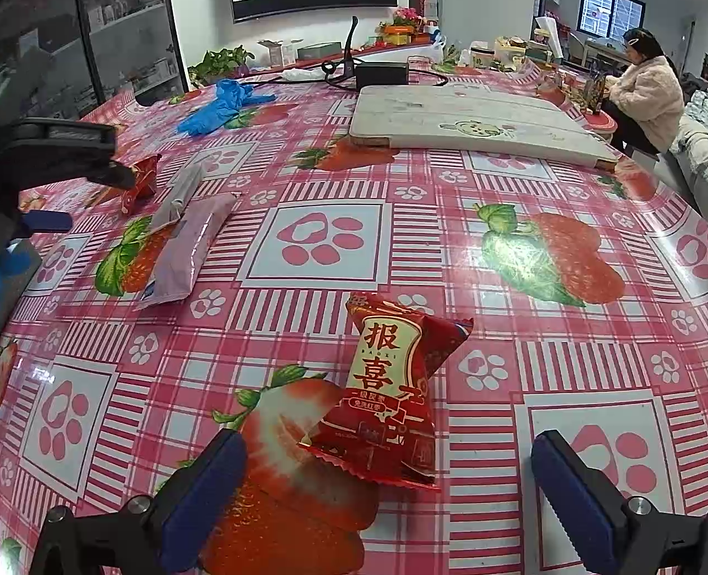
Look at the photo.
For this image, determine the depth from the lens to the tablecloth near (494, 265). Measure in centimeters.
The tablecloth near (494, 265) sits 15.4 centimetres from the camera.

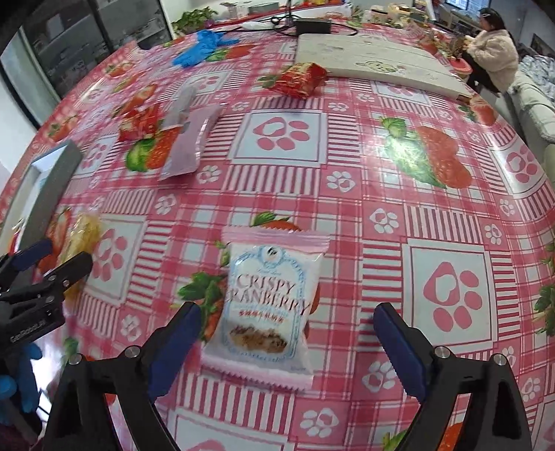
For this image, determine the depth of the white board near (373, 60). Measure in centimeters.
The white board near (373, 60) sits 22.3 centimetres from the camera.

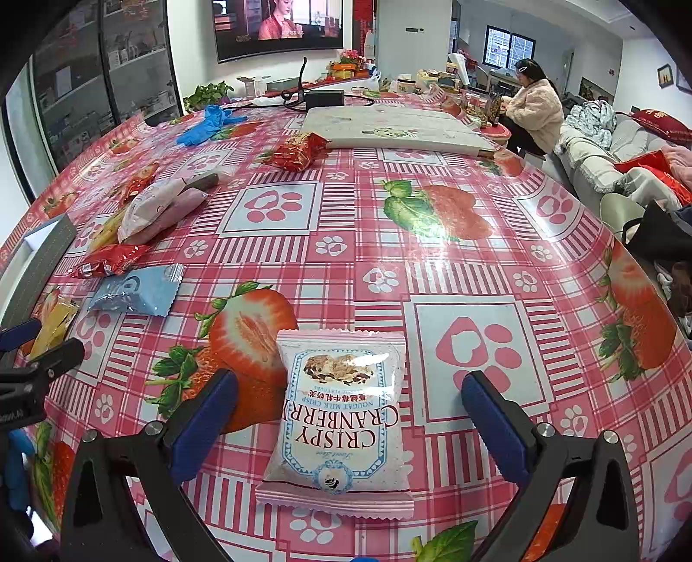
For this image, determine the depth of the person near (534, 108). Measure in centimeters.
The person near (534, 108) sits 101.8 centimetres from the camera.

